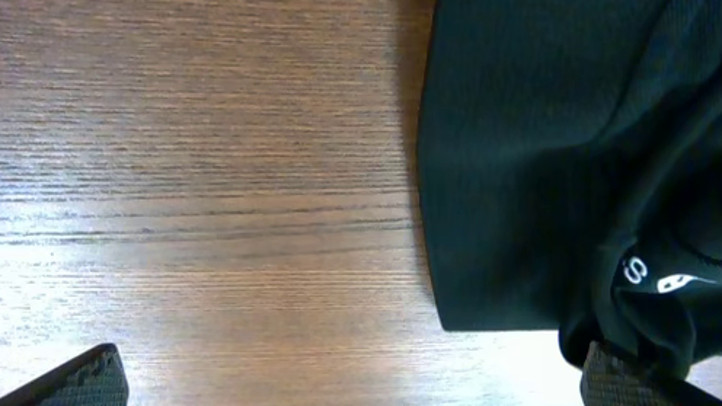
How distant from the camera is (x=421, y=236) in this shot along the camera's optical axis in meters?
0.19

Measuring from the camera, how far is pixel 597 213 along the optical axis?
0.17 meters

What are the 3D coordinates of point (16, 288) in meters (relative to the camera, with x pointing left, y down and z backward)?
(0.134, 0.033, -0.182)

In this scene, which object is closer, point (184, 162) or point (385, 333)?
point (184, 162)

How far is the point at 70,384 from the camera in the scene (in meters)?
0.08

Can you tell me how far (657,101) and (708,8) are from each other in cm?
2.7

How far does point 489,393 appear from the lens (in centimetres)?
26.1

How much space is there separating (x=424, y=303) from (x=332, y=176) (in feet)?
0.26

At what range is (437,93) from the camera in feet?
0.47

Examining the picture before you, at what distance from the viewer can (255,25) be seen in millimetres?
136

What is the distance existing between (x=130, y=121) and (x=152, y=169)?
0.02 m

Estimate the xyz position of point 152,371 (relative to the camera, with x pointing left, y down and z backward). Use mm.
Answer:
(97, 79, -219)

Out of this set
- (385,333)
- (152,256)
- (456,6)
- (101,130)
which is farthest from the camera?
(385,333)

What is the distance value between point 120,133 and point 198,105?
27mm

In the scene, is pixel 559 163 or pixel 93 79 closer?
pixel 93 79

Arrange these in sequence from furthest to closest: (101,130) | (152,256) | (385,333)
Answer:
(385,333), (152,256), (101,130)

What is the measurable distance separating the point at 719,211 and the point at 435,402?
172 millimetres

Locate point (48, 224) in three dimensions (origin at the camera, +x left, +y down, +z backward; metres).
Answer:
(0.112, 0.008, -0.167)

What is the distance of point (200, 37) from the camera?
0.448ft

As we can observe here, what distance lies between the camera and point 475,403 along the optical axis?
26.5cm

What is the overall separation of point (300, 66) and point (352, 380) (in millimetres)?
163

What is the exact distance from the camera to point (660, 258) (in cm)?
15.4

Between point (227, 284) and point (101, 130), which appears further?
point (227, 284)
